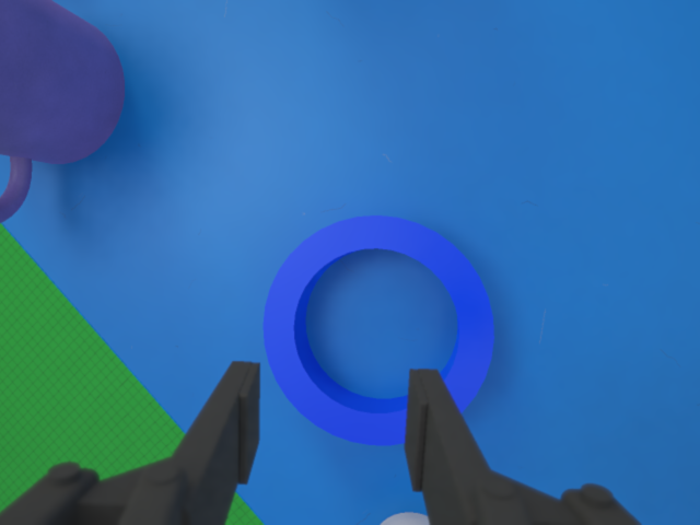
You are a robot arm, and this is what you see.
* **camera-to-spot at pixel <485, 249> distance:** 0.273 m
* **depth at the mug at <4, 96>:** 0.225 m
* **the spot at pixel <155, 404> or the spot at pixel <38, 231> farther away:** the spot at pixel <155, 404>
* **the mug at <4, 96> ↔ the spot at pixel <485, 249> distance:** 0.218 m
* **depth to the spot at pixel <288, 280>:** 0.264 m
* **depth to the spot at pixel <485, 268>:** 0.273 m
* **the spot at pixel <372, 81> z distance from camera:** 0.277 m
